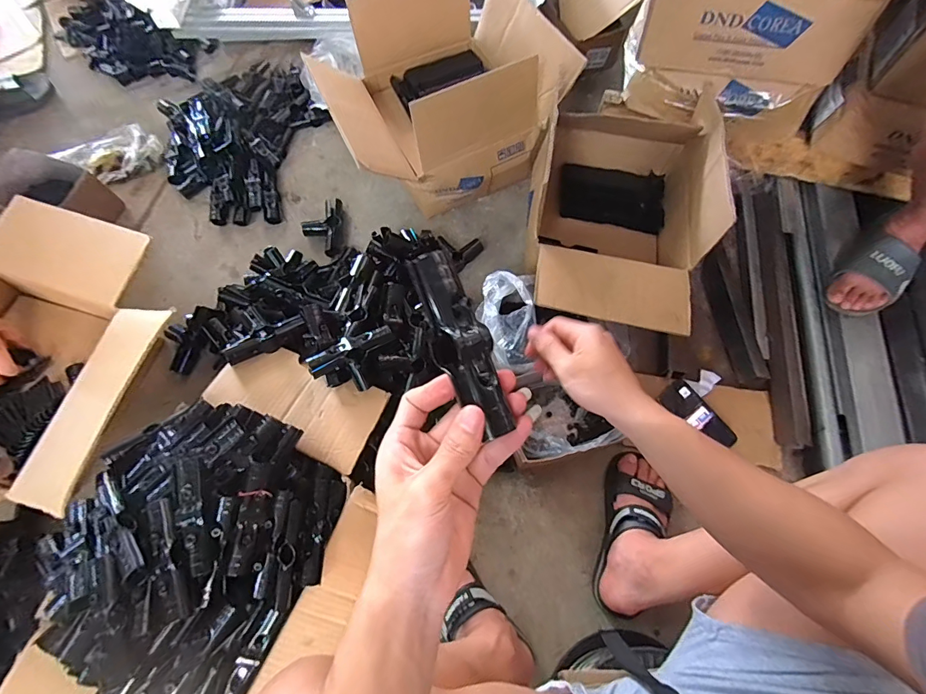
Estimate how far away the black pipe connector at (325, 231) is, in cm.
92.5
